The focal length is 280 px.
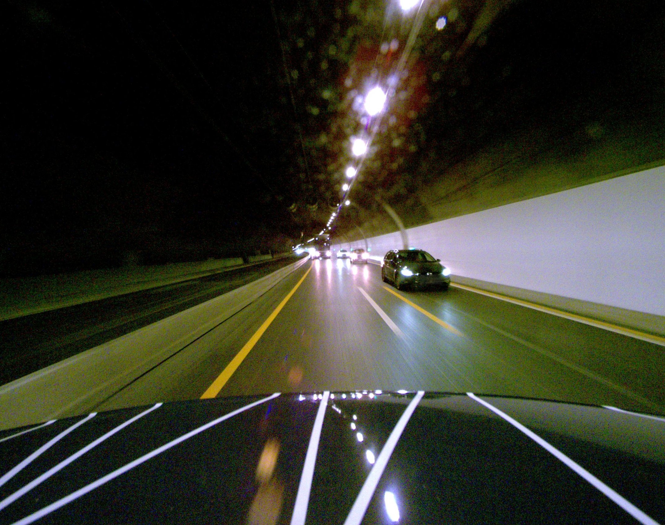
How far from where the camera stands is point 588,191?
282 inches

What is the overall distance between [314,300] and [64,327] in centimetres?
634

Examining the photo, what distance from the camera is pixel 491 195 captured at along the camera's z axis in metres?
10.8

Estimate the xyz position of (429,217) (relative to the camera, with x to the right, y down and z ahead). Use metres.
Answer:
(6.10, -2.84, 17.60)

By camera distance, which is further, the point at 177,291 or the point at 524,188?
the point at 177,291

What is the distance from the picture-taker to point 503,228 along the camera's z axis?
10.9 metres

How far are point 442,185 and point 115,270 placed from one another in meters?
16.0

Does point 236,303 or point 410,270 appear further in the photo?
point 410,270

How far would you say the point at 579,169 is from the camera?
7126 mm

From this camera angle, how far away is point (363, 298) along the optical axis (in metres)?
9.15

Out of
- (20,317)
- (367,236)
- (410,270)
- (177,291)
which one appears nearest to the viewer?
(20,317)

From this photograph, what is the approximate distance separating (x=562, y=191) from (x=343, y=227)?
5151 centimetres

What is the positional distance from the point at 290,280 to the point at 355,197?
1611 cm

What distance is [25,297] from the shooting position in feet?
29.0

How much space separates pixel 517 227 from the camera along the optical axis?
33.1ft

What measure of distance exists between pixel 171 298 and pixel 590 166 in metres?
13.4

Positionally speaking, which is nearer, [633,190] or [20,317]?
[633,190]

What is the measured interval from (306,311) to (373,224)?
89.3 feet

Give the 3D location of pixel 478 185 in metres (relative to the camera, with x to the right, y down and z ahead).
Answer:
(5.83, -3.09, 11.14)

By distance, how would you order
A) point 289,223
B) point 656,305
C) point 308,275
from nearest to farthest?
1. point 656,305
2. point 308,275
3. point 289,223

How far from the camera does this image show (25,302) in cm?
878

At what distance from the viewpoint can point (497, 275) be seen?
11265 millimetres

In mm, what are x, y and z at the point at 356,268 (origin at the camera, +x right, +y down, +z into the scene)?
(1949, 411, 22410)
